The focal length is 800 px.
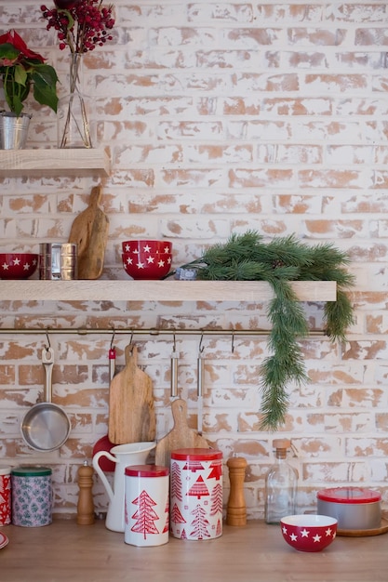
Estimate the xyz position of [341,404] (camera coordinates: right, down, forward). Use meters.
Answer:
(0.39, 0.30, 2.11)

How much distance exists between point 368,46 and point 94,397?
1188mm

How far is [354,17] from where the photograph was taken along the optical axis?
6.98 ft

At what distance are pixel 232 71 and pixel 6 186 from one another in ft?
2.22

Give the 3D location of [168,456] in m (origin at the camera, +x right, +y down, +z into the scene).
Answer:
(-0.06, 0.43, 2.04)

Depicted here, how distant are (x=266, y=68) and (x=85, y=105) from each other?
50 centimetres

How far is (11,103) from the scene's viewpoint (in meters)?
2.01

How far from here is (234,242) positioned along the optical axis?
2.00m

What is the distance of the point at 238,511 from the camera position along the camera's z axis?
2.03 meters

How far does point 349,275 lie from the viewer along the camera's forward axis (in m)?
2.05

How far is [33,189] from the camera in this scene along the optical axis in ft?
7.00

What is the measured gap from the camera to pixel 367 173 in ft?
7.00

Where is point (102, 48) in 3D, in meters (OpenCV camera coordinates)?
(-0.24, -0.65, 2.13)

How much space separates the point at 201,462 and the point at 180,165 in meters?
0.78

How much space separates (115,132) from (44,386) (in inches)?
27.6

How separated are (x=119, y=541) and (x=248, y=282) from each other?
68 centimetres

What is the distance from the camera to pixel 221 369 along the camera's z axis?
211 cm

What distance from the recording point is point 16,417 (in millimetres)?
2102
